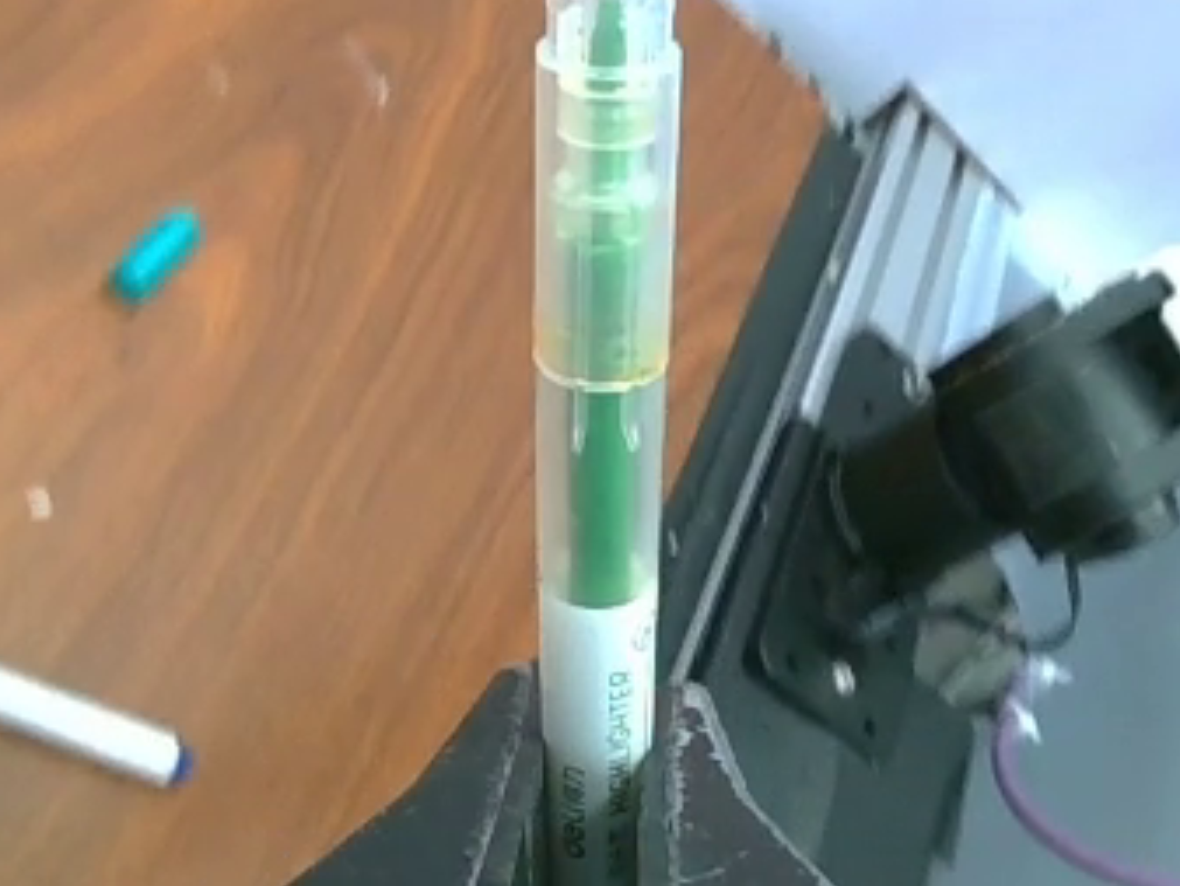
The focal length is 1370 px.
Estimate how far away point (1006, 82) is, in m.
0.723
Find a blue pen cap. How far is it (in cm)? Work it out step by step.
Position in the image: (138, 274)
Opposite edges: (119, 294), (195, 217)
Span in pixels = √((195 - 119)² + (294 - 217)²) = 108 px
Real span ≈ 3.2 cm
Depth = focal length · real span / span in pixels = 1370 · 3.2 / 108 = 40.6 cm
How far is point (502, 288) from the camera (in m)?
0.482
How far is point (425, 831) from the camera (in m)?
0.094
